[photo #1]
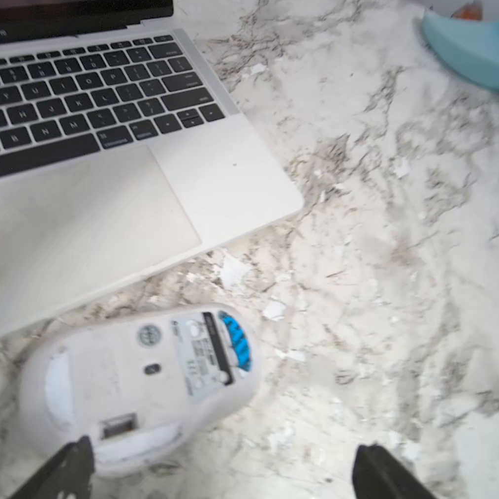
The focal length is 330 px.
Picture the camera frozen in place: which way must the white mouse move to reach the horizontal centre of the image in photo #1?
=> right
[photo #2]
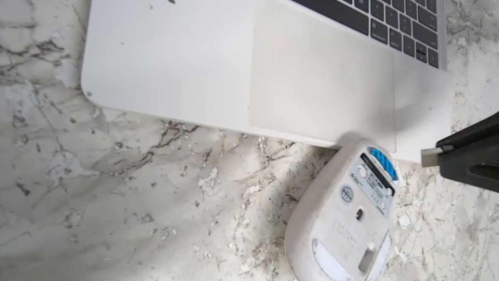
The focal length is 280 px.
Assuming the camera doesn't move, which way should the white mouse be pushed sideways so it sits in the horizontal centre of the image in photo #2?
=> left
